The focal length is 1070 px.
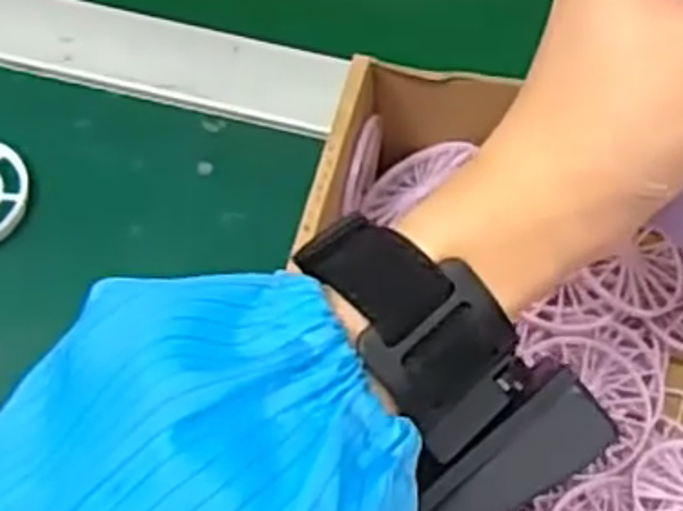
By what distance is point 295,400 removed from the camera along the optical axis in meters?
0.248

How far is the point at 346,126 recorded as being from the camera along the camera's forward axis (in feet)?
1.187

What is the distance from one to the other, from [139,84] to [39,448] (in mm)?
240

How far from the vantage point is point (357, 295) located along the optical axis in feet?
0.872

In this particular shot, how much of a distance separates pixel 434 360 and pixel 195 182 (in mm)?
211

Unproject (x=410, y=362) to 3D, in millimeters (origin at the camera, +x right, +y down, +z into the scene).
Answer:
(17, 26, 261)

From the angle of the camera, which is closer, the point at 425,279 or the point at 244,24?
the point at 425,279

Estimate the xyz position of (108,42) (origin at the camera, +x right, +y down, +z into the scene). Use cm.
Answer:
(-9.8, -9.1, 46.8)

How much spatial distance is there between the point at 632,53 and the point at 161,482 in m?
0.143

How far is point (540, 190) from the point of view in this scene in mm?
260

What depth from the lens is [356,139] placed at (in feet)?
1.219

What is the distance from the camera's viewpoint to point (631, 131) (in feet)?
0.827

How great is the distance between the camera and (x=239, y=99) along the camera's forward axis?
47.1 centimetres

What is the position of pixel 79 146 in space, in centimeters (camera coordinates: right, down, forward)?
(-10.5, -4.6, 45.5)

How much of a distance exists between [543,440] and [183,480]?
106mm

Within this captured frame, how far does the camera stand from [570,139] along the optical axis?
258 mm

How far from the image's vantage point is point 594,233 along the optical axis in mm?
269

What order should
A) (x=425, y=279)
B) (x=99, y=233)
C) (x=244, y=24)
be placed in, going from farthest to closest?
1. (x=244, y=24)
2. (x=99, y=233)
3. (x=425, y=279)

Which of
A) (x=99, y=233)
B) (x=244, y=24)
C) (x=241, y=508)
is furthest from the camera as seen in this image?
(x=244, y=24)

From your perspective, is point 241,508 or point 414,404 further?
point 414,404

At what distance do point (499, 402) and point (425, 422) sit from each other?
3.2 cm

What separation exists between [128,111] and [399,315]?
23.3cm

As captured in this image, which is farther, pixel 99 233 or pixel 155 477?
pixel 99 233
